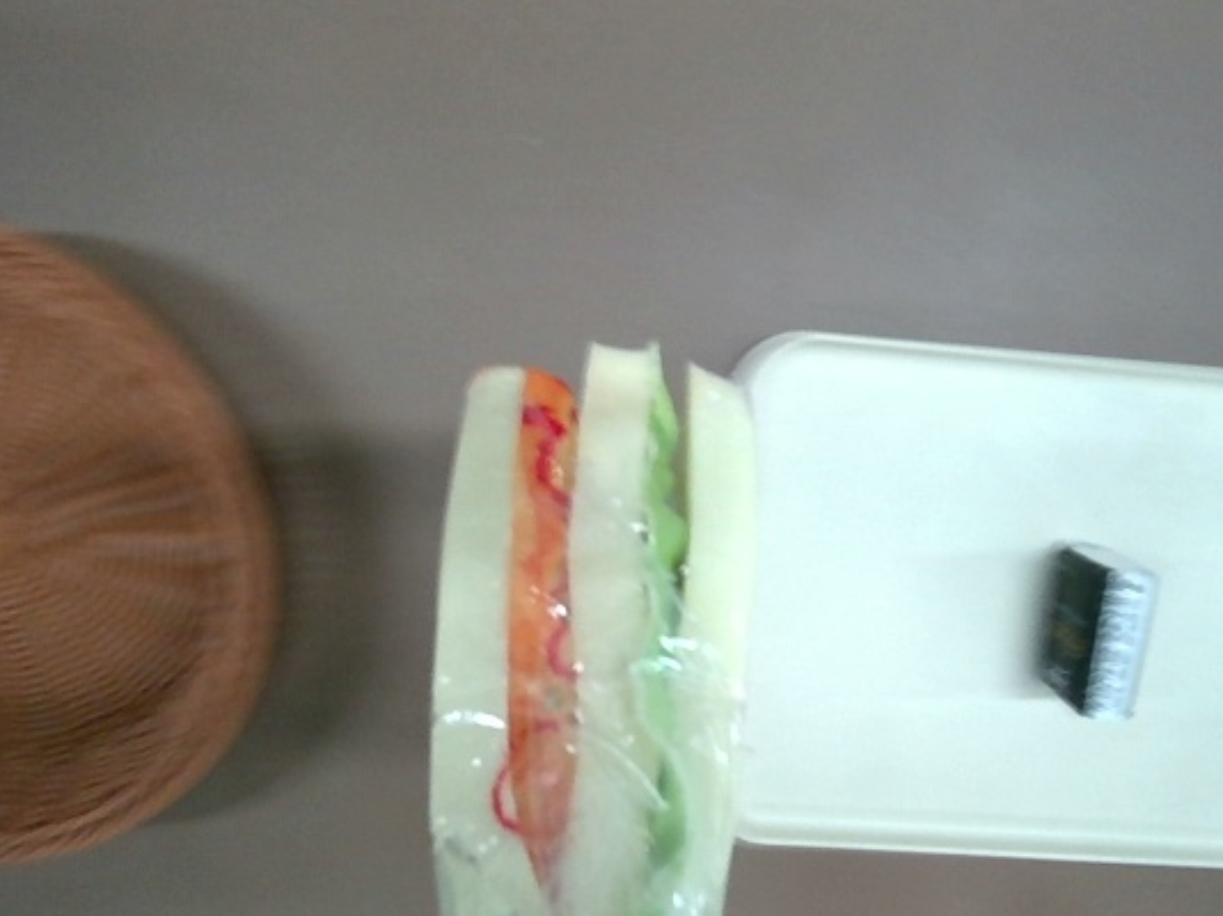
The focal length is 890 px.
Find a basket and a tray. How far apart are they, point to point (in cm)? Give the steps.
Basket: at (106, 548), depth ≈ 42.0 cm
Tray: at (942, 662), depth ≈ 45.8 cm
Difference in the image plane ≈ 41.1 cm
Depth difference = 45.8 - 42.0 = 3.8 cm
Straight-line distance = sqrt(difference in the image plane^2 + depth difference^2) = sqrt(41.1^2 + 3.8^2) = 41.3 cm
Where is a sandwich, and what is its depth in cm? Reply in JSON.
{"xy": [589, 711], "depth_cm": 11.2}
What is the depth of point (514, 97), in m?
0.399
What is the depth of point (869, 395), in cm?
42.9
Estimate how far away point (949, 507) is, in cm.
44.1
